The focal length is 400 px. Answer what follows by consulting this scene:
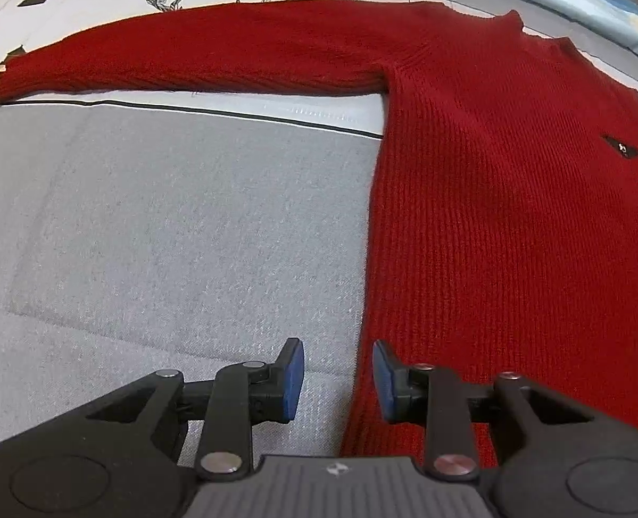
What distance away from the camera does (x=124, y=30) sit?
0.322 meters

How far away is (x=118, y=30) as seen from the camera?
0.322 m

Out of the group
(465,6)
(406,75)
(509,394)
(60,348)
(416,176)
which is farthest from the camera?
(465,6)

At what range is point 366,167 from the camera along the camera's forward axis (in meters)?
0.294

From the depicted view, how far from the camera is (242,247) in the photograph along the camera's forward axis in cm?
25.3

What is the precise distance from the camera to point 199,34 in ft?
1.069

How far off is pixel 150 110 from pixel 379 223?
0.675 ft

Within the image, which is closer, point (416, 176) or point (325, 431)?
point (325, 431)

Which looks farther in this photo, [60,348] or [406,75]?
[406,75]

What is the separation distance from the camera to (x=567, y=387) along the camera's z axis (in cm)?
21.7

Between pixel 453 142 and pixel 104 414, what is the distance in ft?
0.963

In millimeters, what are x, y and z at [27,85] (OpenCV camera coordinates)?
(-288, -166, 281)

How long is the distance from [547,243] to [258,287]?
213 millimetres

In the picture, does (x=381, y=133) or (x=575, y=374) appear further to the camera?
(x=381, y=133)

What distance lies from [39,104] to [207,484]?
1.221ft

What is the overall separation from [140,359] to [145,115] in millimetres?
193

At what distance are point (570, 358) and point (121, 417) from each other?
26.6 cm

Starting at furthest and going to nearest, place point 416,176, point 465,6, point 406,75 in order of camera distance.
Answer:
1. point 465,6
2. point 406,75
3. point 416,176

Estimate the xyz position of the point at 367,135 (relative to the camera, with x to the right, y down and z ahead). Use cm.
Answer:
(3.9, -10.0, 30.9)

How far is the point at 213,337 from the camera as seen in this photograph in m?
0.227

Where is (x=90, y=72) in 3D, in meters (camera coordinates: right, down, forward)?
(-0.213, -0.170, 0.291)

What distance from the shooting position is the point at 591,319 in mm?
243

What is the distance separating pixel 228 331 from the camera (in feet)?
0.756
